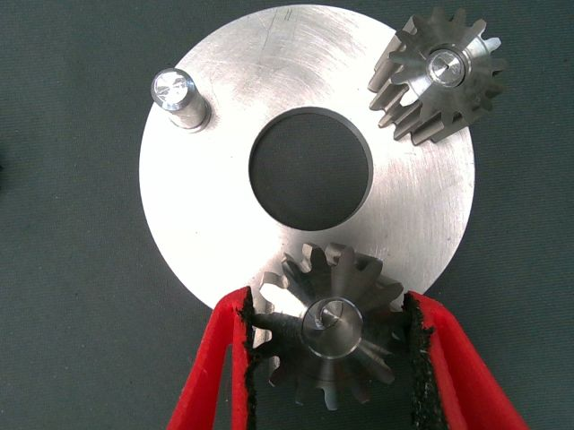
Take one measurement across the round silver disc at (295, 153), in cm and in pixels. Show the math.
Physical size ≈ 13.3 cm
Edge pixels: (140, 165), (470, 140)
Size in the image = √((470 − 140)² + (165 − 140)²) = 331 px
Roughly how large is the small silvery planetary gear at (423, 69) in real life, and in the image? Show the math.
Physical size ≈ 4.1 cm
Edge pixels: (387, 46), (488, 110)
Size in the image = √((488 − 387)² + (110 − 46)²) = 120 px
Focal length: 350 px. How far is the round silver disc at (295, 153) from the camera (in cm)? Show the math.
Distance from the camera = focal length × physical size / size in the image = 350 × 13.3 / 331 = 14.1 cm
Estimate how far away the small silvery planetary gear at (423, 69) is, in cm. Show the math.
Distance from the camera = focal length × physical size / size in the image = 350 × 4.1 / 120 = 12.0 cm
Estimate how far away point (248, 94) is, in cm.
13.9
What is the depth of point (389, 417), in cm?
14.4
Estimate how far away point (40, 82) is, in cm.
14.0
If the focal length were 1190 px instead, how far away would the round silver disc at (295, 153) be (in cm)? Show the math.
Distance from the camera = focal length × physical size / size in the image = 1190 × 13.3 / 331 = 47.8 cm
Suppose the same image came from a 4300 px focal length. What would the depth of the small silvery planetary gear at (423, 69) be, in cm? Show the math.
Distance from the camera = focal length × physical size / size in the image = 4300 × 4.1 / 120 = 146.9 cm
